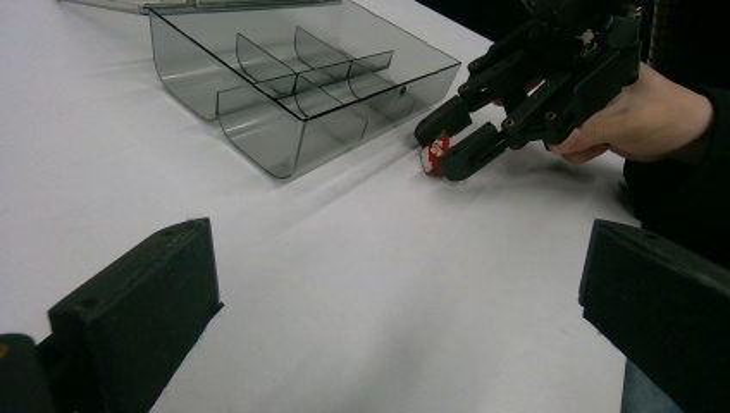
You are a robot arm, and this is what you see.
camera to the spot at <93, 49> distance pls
24.3 centimeters

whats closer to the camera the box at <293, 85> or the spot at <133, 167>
The spot at <133, 167>

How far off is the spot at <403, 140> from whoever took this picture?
27.6 centimeters

